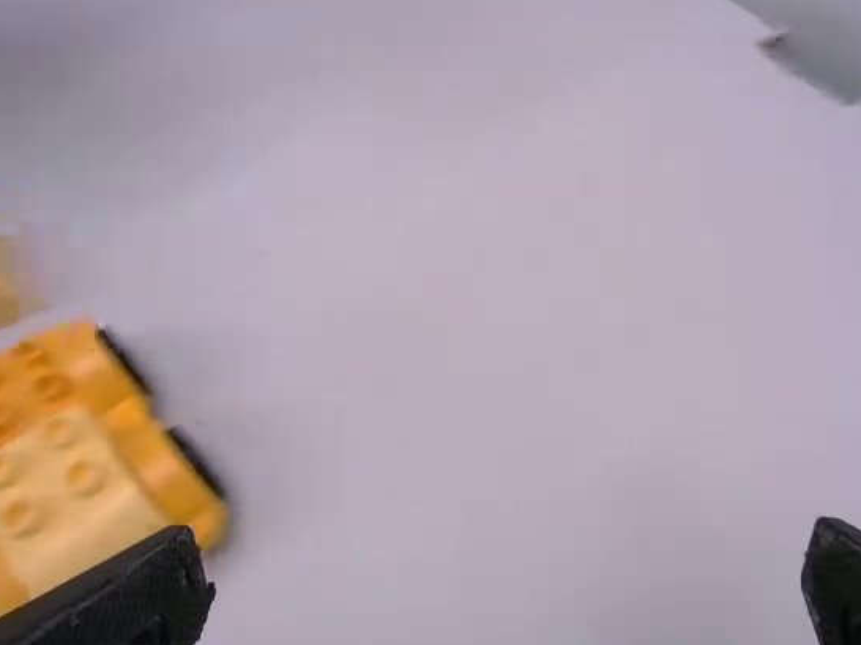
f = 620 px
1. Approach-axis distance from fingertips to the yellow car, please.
0.056 m.
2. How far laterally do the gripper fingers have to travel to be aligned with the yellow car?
0.106 m left.
